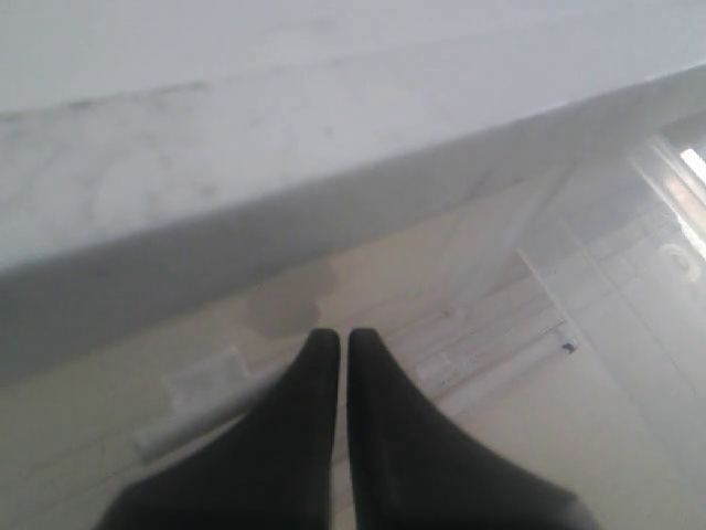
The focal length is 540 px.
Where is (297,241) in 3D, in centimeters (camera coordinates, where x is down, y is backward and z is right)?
(0.0, -6.6, -0.7)

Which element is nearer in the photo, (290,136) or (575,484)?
(290,136)

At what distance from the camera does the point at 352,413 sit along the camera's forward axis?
0.099 meters

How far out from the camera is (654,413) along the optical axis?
0.346 metres

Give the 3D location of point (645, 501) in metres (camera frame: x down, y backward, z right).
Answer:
(0.146, -0.307, 0.165)

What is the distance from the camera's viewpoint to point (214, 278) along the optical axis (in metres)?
0.062

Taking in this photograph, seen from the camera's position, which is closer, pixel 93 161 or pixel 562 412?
pixel 93 161

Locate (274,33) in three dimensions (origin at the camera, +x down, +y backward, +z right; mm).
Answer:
(-29, -77, -11)

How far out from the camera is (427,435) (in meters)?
0.074

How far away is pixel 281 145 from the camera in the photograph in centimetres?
6.0

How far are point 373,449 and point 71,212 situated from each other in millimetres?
47

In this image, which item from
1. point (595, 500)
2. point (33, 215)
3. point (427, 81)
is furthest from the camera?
point (595, 500)

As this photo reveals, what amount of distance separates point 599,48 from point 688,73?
21 millimetres

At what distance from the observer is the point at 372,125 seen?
2.65 inches

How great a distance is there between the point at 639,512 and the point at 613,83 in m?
0.299

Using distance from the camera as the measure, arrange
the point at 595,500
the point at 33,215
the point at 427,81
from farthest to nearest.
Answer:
the point at 595,500 → the point at 427,81 → the point at 33,215

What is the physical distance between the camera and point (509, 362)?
0.336 meters

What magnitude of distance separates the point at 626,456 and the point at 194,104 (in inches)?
13.68

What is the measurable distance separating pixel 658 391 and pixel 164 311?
0.381 m

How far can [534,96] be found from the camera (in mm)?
82

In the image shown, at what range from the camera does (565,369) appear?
1.156 ft
